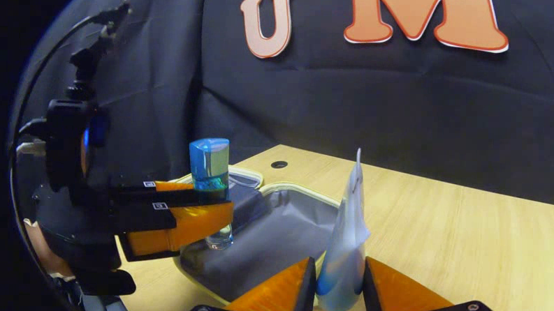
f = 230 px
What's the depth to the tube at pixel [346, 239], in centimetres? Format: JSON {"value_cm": 10.5}
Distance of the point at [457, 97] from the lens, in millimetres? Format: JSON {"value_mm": 336}
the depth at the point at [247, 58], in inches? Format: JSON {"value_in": 29.1}
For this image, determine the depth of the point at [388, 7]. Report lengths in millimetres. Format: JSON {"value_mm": 338}
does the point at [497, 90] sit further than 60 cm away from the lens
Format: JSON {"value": false}
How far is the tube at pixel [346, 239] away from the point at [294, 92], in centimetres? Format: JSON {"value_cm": 61.9}
